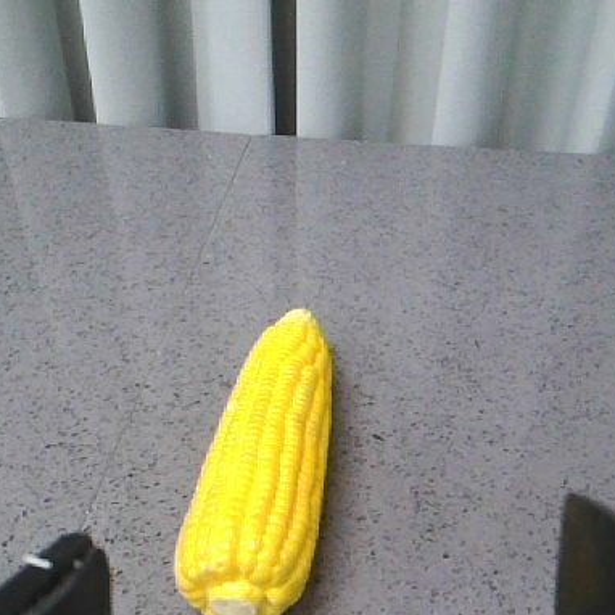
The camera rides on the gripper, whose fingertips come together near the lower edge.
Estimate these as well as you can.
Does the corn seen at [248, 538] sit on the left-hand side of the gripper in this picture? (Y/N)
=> Y
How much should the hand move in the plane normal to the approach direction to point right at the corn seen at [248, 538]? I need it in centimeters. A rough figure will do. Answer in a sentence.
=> The alignment correction needed for the corn seen at [248, 538] in the tool frame is 3 cm to the left and 8 cm down.
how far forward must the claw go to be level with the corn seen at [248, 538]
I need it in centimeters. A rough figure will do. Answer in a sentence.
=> Projected onto the approach axis, the distance from the fingertips to the corn seen at [248, 538] comes to 14 cm.
